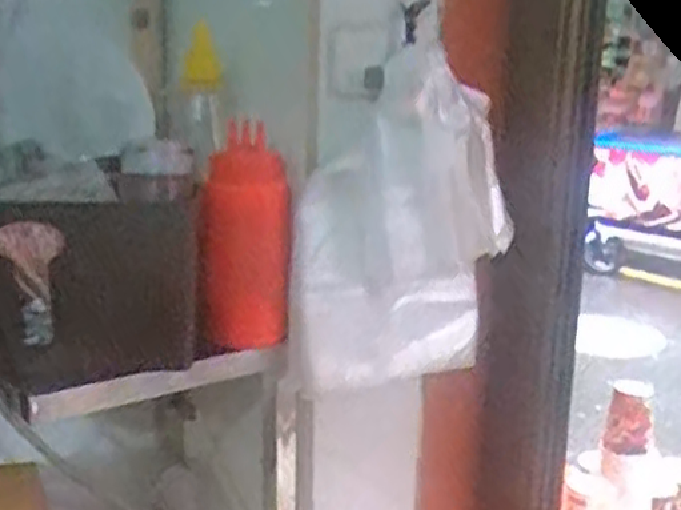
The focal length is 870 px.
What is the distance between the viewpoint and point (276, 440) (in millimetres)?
742

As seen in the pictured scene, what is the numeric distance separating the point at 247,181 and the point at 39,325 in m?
0.193

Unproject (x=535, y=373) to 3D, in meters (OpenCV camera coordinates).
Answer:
(0.193, 0.118, 0.861)

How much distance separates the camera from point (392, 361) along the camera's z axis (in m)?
0.752

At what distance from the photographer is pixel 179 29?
2.727ft

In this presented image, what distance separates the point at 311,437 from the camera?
0.739 m

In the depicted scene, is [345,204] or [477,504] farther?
[477,504]

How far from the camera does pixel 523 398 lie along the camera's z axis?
873 mm

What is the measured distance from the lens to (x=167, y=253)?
0.667 m

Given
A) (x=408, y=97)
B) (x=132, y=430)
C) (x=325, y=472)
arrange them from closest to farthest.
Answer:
(x=408, y=97) → (x=325, y=472) → (x=132, y=430)

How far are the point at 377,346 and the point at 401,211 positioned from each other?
12.1 cm

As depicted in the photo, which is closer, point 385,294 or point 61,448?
point 385,294

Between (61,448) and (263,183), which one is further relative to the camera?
(61,448)

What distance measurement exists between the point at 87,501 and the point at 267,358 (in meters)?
0.264

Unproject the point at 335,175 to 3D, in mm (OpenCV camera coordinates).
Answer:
(-4, -63, 690)

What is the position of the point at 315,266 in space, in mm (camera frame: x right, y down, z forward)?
(-20, 10, 697)

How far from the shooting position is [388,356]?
2.447ft

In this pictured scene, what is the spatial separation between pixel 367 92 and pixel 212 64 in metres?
0.150

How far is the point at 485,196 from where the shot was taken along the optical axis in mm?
737

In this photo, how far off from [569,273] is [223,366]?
0.340 m

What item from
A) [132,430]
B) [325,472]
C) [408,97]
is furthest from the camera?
[132,430]

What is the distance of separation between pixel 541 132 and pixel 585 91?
0.192 feet

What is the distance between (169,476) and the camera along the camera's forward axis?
86.7 centimetres
